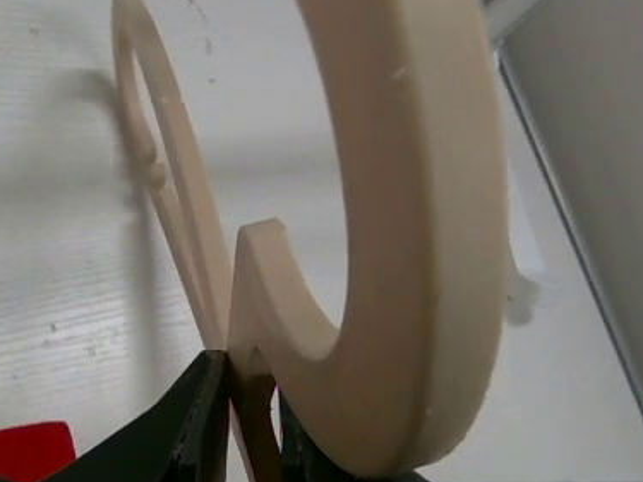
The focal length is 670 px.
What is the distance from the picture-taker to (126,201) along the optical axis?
304mm

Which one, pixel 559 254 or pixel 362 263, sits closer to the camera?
pixel 362 263

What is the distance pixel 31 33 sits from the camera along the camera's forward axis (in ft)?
1.015

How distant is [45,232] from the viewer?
27.6 centimetres

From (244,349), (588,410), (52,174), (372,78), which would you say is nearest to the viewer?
(372,78)

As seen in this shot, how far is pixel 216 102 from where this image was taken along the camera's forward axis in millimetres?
358

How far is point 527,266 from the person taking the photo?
1.401 feet

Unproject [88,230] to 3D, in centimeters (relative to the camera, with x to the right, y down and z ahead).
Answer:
(-10.2, -0.4, 28.8)

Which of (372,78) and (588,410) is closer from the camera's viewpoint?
(372,78)

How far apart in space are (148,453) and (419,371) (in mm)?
42

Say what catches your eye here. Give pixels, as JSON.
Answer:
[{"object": "hanger", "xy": [412, 179]}]

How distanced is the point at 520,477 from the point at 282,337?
331mm

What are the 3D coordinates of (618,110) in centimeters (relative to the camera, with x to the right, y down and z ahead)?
(22.8, -10.0, 53.9)

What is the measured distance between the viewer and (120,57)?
1.046 ft

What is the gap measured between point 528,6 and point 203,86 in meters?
0.215

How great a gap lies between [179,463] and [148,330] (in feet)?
0.698

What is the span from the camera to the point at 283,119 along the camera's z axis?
383 mm

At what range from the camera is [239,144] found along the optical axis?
357 millimetres
